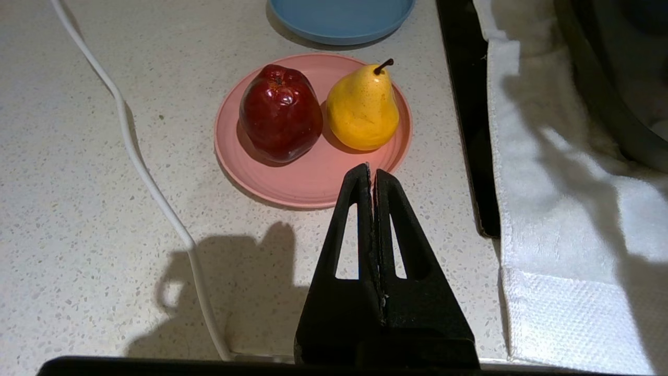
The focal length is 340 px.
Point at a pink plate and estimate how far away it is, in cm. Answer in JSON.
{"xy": [313, 183], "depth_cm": 31.7}
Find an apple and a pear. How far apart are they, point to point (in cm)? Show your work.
Apple: pixel (280, 119), depth: about 27.2 cm
Pear: pixel (361, 106), depth: about 28.6 cm
Gap in the image plane: about 6.8 cm
Depth gap = 28.6 - 27.2 = 1.4 cm
Distance = sqrt(gap in the image plane^2 + depth gap^2) = sqrt(6.8^2 + 1.4^2) = 6.9 cm
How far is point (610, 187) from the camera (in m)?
0.315
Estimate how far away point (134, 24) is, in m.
0.431
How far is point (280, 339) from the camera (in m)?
0.257
